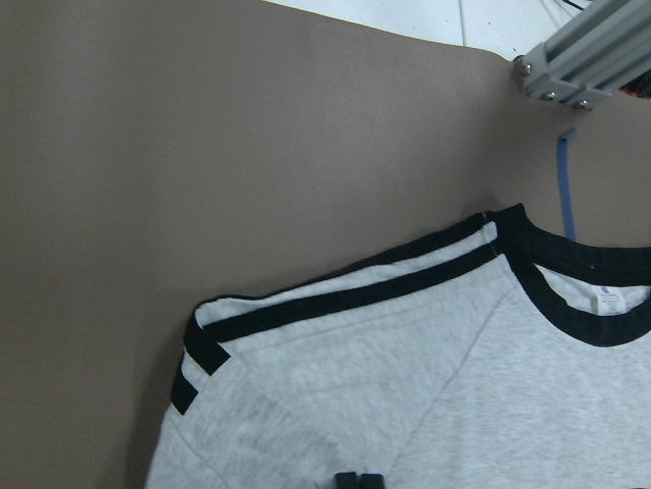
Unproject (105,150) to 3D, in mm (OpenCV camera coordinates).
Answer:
(-113, -50, 242)

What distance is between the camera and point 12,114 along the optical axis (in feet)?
0.759

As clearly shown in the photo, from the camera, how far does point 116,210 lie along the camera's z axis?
237 mm

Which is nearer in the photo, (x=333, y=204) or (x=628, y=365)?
(x=333, y=204)

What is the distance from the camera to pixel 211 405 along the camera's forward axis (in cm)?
22.1

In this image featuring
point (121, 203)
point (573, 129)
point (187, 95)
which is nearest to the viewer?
point (121, 203)

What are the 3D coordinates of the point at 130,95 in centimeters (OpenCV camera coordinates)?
(-10.5, -8.2, 25.4)

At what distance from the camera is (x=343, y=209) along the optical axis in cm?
28.2

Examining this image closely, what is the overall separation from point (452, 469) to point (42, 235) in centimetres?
24.3

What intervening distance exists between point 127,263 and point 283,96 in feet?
0.439

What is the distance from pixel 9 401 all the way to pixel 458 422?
0.736ft

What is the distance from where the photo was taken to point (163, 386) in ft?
0.735

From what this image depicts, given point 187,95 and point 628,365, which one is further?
point 628,365

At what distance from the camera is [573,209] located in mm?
347

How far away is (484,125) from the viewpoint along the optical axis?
0.336m

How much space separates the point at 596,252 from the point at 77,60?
35.4cm

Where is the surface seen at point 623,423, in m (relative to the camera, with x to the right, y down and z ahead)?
(0.196, 0.116, 0.310)

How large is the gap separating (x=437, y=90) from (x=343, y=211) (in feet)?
0.398

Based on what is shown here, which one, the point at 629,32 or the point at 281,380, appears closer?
the point at 281,380

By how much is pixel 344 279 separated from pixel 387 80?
14.3cm

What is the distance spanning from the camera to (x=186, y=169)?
10.02 inches

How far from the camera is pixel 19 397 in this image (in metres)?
0.203

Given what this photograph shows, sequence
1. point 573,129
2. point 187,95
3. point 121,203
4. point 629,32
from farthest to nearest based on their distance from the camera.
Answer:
point 573,129, point 629,32, point 187,95, point 121,203
